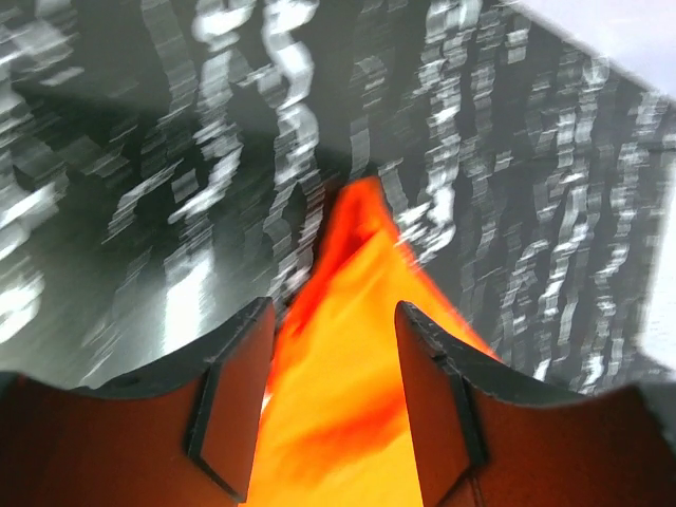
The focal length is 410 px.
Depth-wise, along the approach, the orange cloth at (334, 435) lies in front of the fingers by 1 centimeter.
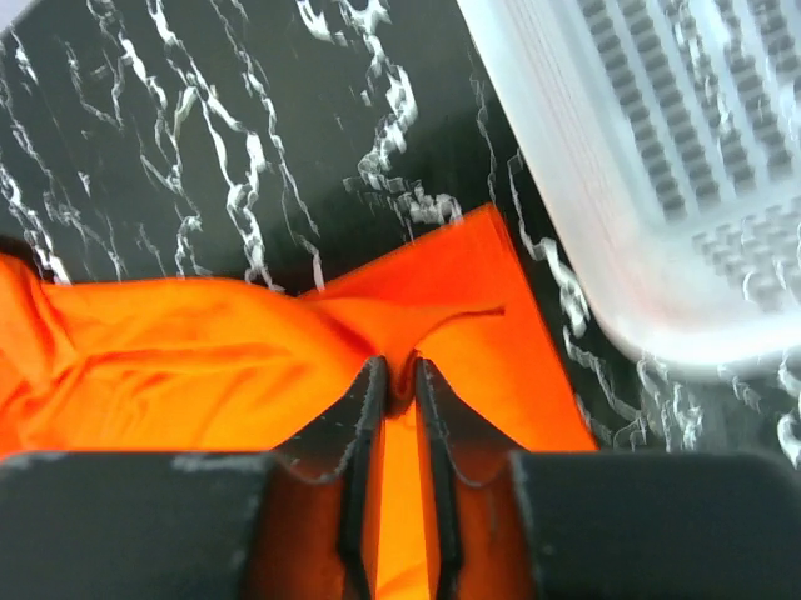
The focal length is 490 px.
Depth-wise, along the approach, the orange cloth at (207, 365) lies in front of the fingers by 12 centimeters.
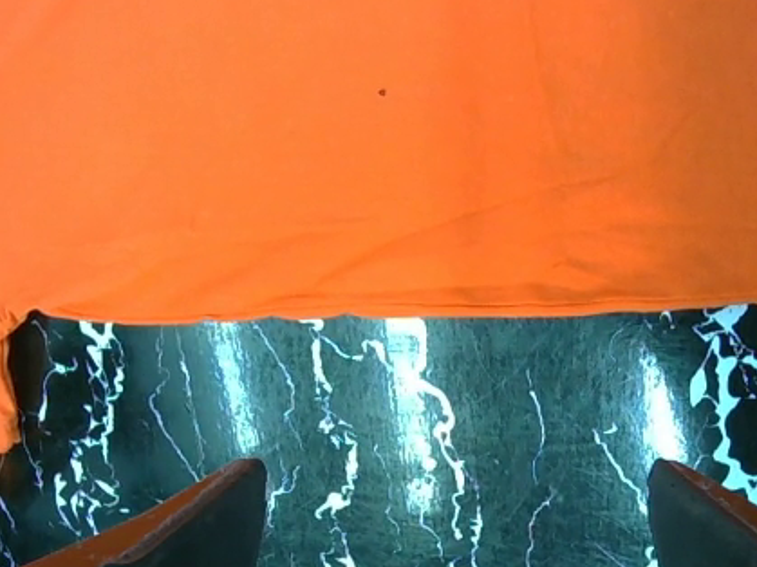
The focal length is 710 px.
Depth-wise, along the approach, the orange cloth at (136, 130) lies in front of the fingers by 21 centimeters.
